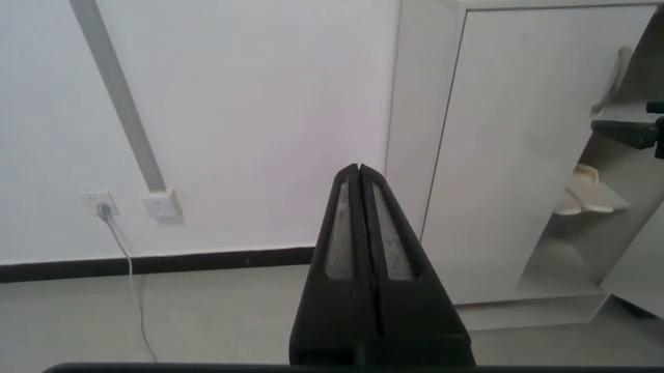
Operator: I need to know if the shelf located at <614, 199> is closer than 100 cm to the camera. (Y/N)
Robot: Y.
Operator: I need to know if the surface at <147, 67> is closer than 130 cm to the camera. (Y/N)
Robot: Y.
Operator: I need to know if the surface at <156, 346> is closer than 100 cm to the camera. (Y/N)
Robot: Y.
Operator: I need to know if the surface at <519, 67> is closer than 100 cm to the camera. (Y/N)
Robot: Y.
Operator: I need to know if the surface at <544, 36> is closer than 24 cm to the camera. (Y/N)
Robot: N.
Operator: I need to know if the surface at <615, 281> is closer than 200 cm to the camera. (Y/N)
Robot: Y.
